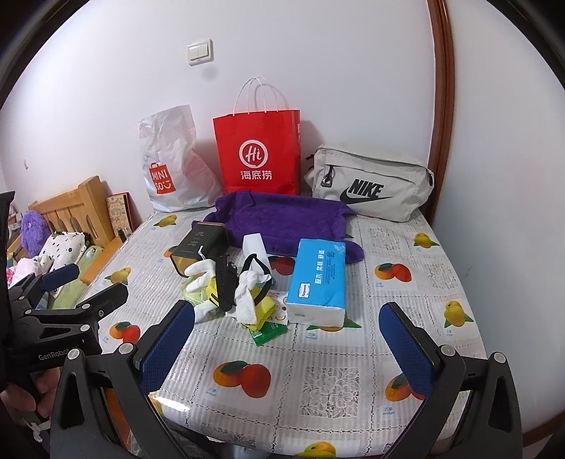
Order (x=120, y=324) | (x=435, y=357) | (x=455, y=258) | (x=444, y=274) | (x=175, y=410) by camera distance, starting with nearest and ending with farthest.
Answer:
(x=435, y=357), (x=175, y=410), (x=120, y=324), (x=444, y=274), (x=455, y=258)

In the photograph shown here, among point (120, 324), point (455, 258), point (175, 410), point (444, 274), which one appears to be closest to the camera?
point (175, 410)

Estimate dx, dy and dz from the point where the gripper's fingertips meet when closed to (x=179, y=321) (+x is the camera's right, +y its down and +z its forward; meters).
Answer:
(-0.053, 0.002, -0.039)

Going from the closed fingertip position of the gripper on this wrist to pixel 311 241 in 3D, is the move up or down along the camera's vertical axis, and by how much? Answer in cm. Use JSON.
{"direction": "up", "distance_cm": 3.4}

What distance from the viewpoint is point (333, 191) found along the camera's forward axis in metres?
0.582

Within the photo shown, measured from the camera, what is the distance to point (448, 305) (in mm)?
325

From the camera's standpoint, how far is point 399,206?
1.760 feet

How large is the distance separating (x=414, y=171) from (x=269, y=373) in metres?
0.593

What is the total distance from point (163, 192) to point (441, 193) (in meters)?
0.937

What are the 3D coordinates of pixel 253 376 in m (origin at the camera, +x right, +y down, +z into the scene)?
(-0.048, 0.192, 0.261)

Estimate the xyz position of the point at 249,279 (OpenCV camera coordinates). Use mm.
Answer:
(-57, 60, 326)

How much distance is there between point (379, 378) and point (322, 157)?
557 mm

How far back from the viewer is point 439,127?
1.719ft

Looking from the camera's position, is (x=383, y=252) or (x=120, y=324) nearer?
(x=120, y=324)

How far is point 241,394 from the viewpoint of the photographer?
23.8cm

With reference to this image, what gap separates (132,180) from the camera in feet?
2.531

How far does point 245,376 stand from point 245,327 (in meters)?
0.084

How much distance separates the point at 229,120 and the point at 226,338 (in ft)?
1.756

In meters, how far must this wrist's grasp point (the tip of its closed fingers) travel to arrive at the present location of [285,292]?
0.243

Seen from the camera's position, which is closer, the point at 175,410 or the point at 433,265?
the point at 175,410

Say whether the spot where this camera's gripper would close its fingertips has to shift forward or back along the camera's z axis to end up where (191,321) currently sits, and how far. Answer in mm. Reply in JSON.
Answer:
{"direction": "back", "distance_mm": 26}

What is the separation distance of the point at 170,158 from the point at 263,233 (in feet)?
1.125

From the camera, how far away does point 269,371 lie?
268mm

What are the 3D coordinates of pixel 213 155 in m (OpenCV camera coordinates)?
(-0.261, -0.301, 0.704)

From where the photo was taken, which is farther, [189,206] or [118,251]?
[189,206]

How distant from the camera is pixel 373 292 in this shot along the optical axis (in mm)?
374

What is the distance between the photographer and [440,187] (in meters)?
0.626
